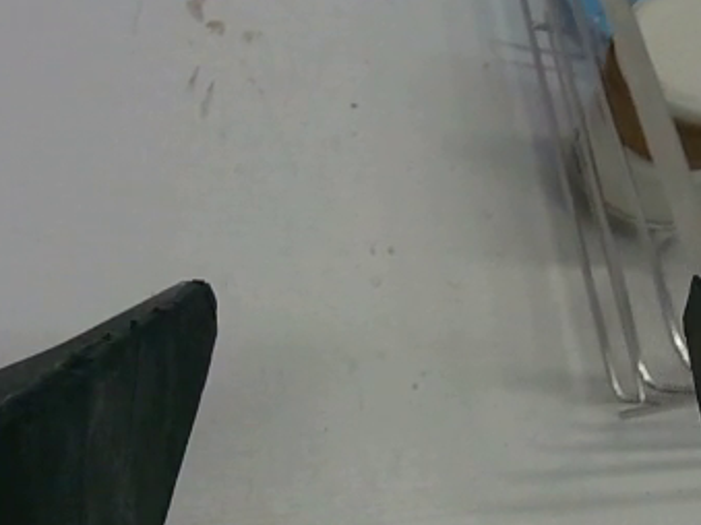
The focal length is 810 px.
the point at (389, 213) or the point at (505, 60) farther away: the point at (505, 60)
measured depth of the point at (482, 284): 34.2 centimetres
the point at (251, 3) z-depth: 37.7 centimetres
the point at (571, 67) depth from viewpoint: 40.9 centimetres
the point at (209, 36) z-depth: 36.2 centimetres
